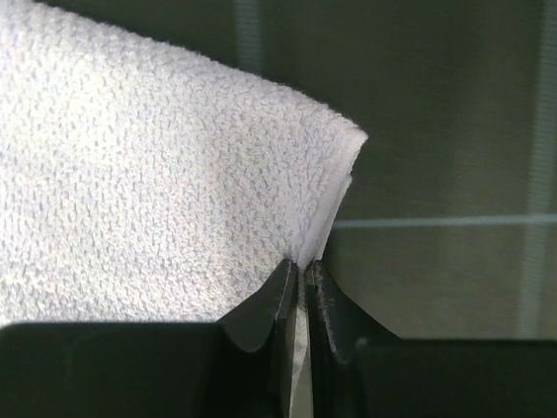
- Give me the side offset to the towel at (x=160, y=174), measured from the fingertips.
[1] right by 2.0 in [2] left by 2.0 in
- 2
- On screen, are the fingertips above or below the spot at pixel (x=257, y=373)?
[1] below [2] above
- 2
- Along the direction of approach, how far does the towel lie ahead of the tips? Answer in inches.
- 0.8 in
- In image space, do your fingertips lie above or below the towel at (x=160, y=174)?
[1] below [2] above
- 1
